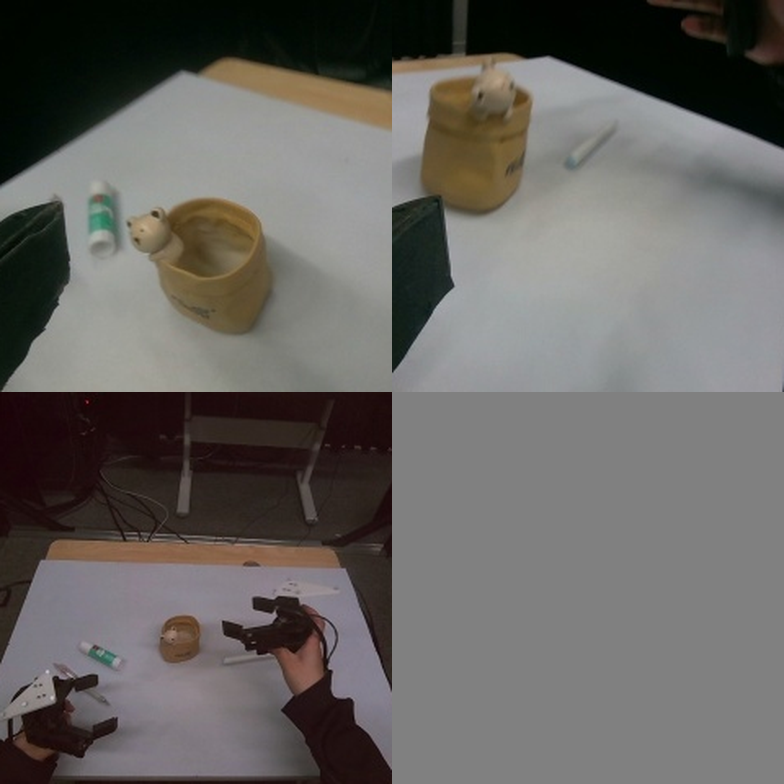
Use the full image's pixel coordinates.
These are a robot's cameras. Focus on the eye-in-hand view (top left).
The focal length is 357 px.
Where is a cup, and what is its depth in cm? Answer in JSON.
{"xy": [213, 265], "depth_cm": 30.2}
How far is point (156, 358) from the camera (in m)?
0.265
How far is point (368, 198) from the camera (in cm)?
32.0
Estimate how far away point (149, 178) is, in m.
0.424
